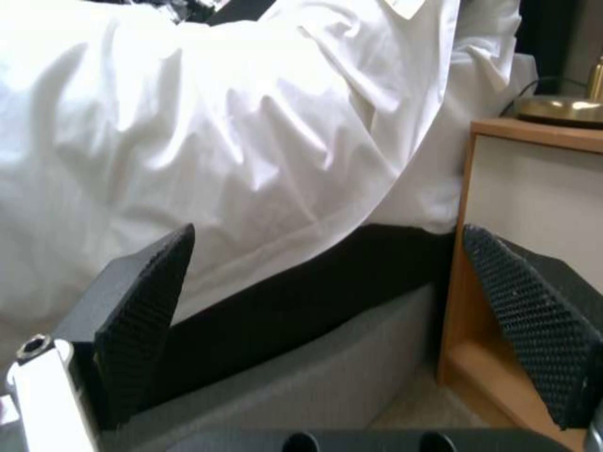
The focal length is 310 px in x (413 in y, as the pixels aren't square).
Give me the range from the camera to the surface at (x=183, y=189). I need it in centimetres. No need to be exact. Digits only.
30
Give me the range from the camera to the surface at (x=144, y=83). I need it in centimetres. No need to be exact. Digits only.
28
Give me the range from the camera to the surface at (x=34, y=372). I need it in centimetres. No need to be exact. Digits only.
6
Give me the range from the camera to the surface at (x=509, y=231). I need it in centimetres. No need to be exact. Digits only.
53
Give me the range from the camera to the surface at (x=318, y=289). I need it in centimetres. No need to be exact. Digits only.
50
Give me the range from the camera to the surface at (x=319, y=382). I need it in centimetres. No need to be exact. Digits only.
56
